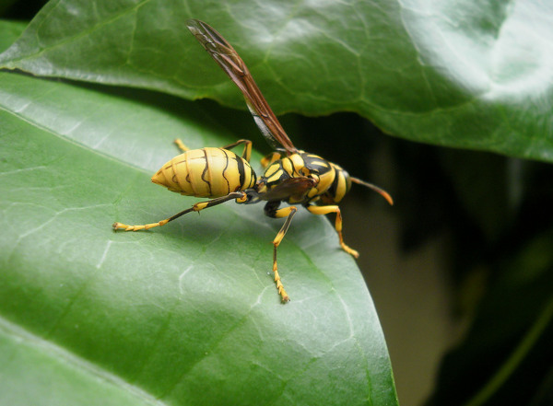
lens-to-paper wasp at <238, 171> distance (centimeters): 7.4
